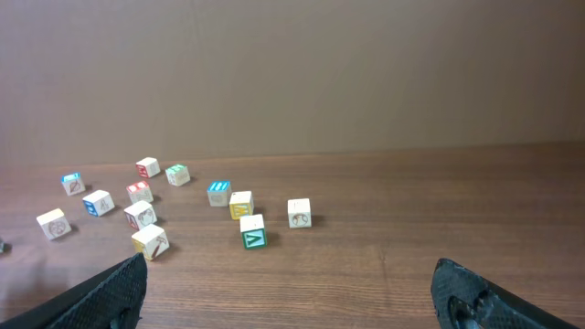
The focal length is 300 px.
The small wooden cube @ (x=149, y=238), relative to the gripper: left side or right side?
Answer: Left, I think.
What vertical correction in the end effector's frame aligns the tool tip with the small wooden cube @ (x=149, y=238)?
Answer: Move the gripper 6.6 in down.
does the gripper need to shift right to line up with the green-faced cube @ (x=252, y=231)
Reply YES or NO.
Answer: NO.
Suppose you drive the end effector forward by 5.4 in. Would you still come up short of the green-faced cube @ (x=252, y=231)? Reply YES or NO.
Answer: YES.
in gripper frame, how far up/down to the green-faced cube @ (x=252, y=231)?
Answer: You'd move 6.3 in down.
